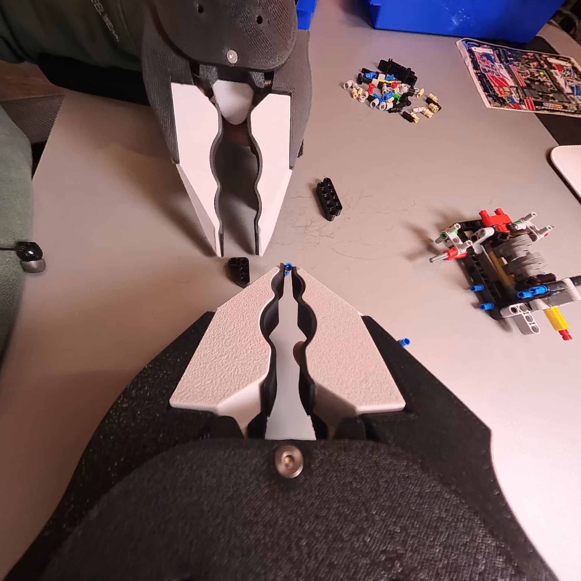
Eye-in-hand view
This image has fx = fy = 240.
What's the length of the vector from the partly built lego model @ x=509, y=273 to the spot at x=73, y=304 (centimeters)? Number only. 32.7
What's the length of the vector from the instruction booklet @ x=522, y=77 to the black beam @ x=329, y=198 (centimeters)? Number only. 40.2
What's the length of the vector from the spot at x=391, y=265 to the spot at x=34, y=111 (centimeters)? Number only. 49.1
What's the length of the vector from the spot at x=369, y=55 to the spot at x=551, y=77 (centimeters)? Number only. 27.9
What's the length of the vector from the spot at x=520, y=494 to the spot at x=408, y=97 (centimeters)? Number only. 40.1
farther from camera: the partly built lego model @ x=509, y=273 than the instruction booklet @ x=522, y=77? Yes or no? No
